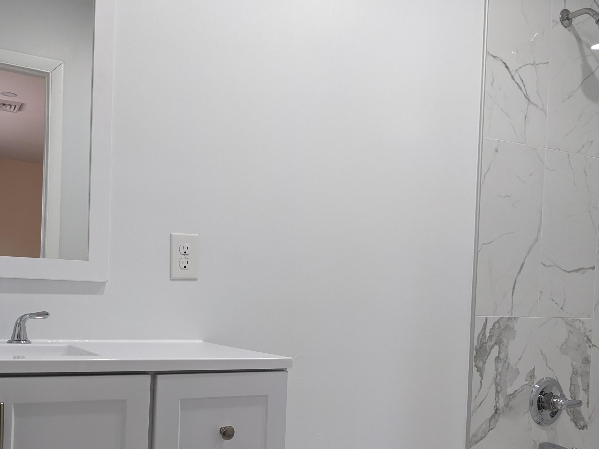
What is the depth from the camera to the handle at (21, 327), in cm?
152.0
